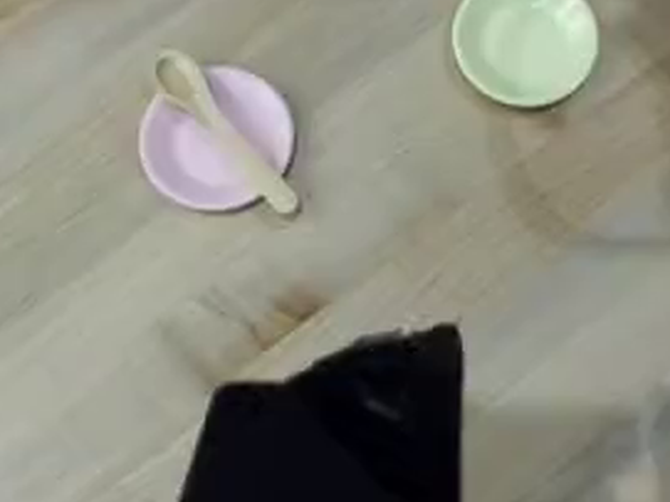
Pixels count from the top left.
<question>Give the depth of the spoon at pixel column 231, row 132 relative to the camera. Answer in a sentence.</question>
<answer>The spoon at pixel column 231, row 132 is at a depth of 19.2in.</answer>
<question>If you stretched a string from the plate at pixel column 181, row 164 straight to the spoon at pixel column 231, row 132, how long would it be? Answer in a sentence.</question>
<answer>The vector from the plate at pixel column 181, row 164 to the spoon at pixel column 231, row 132 has a length of 1.2in.</answer>
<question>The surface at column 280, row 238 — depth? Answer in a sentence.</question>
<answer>In this image, the depth of the surface at column 280, row 238 is roughly 18.9in.</answer>
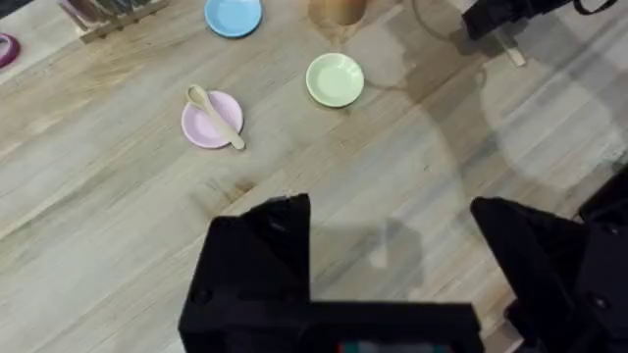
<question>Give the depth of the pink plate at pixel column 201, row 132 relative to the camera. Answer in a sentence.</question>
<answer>The pink plate at pixel column 201, row 132 is at a depth of 18.5in.</answer>
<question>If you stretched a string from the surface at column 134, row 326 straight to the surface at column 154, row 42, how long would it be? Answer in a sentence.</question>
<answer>The vector from the surface at column 134, row 326 to the surface at column 154, row 42 has a length of 14.6in.</answer>
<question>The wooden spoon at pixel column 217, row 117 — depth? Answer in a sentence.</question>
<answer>In this image, the depth of the wooden spoon at pixel column 217, row 117 is roughly 18.5in.</answer>
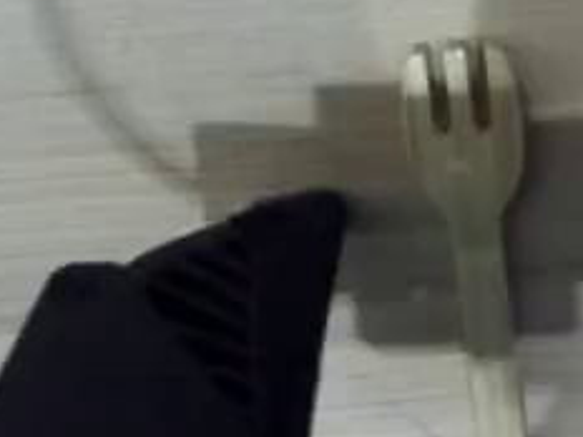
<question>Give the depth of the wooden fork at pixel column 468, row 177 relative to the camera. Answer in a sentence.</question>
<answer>The wooden fork at pixel column 468, row 177 is at a depth of 7.7in.</answer>
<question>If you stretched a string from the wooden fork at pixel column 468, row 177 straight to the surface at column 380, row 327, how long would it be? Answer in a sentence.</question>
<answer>The vector from the wooden fork at pixel column 468, row 177 to the surface at column 380, row 327 has a length of 1.9in.</answer>
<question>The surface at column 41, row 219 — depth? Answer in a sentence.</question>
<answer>In this image, the depth of the surface at column 41, row 219 is roughly 8.9in.</answer>
